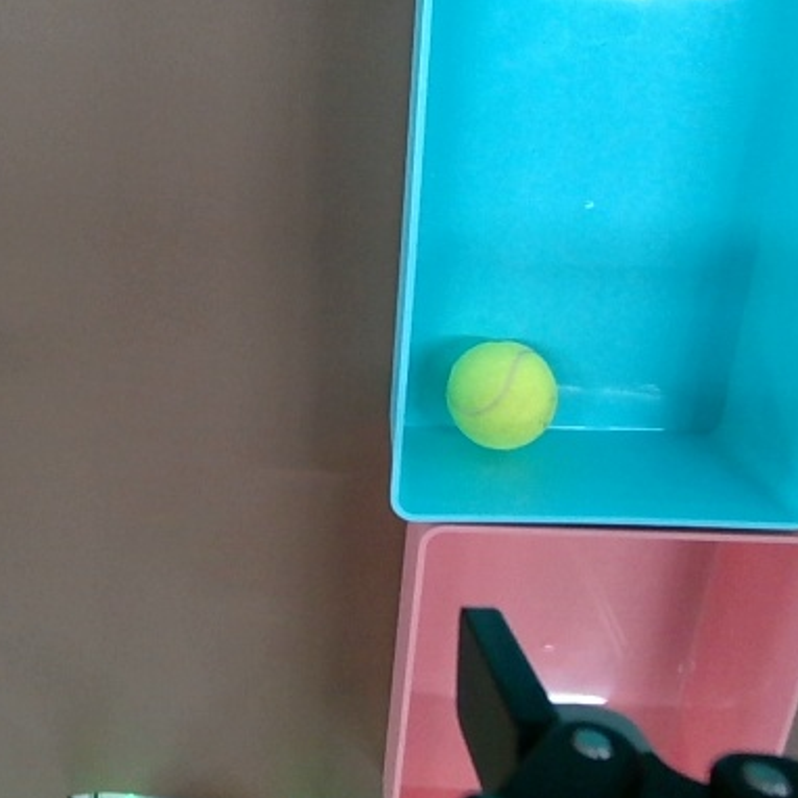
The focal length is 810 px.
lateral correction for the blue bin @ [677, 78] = right
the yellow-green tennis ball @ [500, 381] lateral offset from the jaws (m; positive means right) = +0.143
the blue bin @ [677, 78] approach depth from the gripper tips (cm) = 32.1
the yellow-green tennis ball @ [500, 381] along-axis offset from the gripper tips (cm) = 31.2
